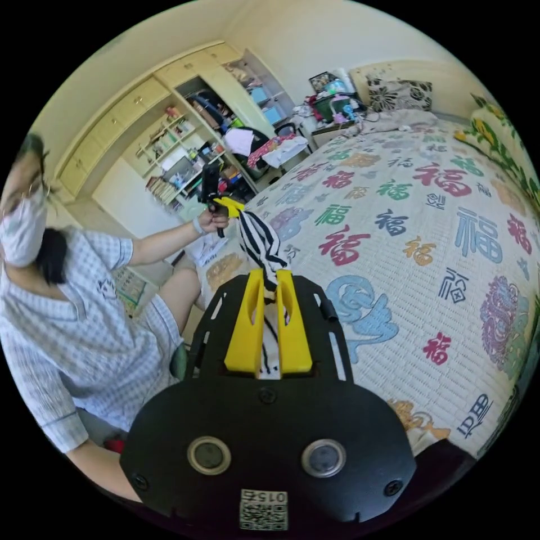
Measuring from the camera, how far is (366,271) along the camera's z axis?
0.24 meters

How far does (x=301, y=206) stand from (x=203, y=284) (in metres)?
0.43

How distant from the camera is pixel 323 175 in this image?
1.727ft

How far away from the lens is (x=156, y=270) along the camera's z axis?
75.73 inches

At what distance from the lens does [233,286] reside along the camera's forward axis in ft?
0.33

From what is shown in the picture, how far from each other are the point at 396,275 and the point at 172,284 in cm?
65.3

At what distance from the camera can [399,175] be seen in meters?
0.30

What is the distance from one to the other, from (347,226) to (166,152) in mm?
2465

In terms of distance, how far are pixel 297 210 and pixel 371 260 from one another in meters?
0.30

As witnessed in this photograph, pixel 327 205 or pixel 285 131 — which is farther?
pixel 285 131

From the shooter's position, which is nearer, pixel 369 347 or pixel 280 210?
pixel 369 347

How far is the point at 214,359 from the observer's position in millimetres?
60

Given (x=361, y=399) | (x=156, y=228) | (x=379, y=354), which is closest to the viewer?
(x=361, y=399)

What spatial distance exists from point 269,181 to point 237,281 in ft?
7.48

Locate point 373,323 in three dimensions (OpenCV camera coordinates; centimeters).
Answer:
(14.5, 6.9, 18.9)

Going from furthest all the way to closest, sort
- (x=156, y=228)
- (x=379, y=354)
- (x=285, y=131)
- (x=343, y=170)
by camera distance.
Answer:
(x=156, y=228) → (x=285, y=131) → (x=343, y=170) → (x=379, y=354)

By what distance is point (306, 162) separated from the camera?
0.74 metres

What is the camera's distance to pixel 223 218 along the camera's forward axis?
434 mm

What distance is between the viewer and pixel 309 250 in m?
0.34

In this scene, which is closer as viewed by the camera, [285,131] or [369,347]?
[369,347]

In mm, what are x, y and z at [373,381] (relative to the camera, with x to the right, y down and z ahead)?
(130, 135, 146)

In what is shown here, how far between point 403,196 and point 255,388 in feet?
1.45

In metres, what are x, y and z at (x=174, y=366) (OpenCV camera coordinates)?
(-0.285, 0.272, 0.369)
